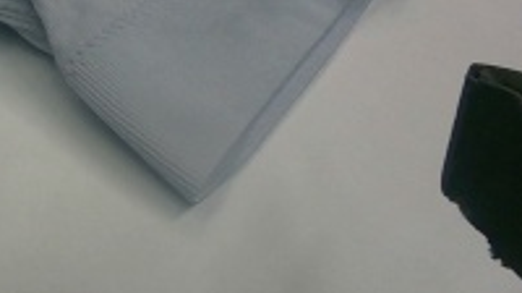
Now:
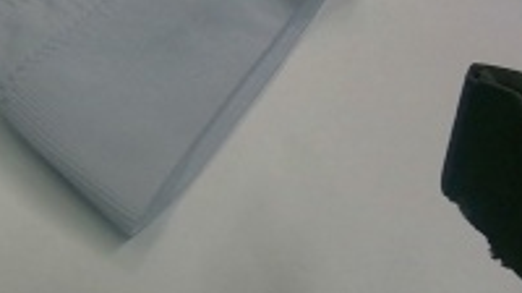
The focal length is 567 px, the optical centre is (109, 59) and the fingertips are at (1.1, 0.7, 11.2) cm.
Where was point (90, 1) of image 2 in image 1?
out of view
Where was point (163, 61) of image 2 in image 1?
[221, 44]
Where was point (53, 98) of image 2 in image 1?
[120, 72]
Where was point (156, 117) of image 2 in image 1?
[216, 95]
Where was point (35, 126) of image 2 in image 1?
[102, 98]
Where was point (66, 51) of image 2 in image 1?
[131, 30]
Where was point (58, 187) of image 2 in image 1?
[123, 157]
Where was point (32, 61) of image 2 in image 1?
[100, 38]
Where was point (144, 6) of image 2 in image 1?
out of view
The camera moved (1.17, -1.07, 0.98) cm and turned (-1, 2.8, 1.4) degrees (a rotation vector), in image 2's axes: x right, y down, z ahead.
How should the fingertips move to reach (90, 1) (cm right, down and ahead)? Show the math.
In image 1: out of view, so can't triangulate
Estimated depth ~ 19.9 cm
Right of the camera = (x - centre x) * depth / focal length = (90 - 109) * 19.9 / 567 = -0.7 cm
Down from the camera = (y - centre y) * depth / focal length = (1 - 59) * 19.9 / 567 = -2.0 cm
From the fingertips = (right, down, depth) - fingertips = (-0.7, -2.0, 19.9) - (1.1, 0.7, 11.2) = (-1.8, -2.7, 8.7) cm
Between the fingers? no
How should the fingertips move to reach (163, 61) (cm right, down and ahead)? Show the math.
In image 1: (221, 44)
Lens distortion: small
Without the rotation = (221, 44) rotated by (1, -2.8, -1.4) degrees = (192, 32)
Disparity in x = 192 - 163 = 29 px
Pixels from centre = 192 - 109 = 83 px
Depth = (focal length * move right - pixels from centre * move ahead) / disparity = (567 * 1.17 - 83 * 0.98) / 29 = (663.39 - 81.34) / 29 = 582.05 / 29 = 20.1 cm
Right of the camera = (x - centre x) * depth / focal length = (163 - 109) * 20.1 / 567 = 1.9 cm
Down from the camera = (y - centre y) * depth / focal length = (61 - 59) * 20.1 / 567 = 0.1 cm
From the fingertips = (right, down, depth) - fingertips = (1.9, 0.1, 20.1) - (1.1, 0.7, 11.2) = (0.8, -0.6, 8.9) cm
Between the fingers? no
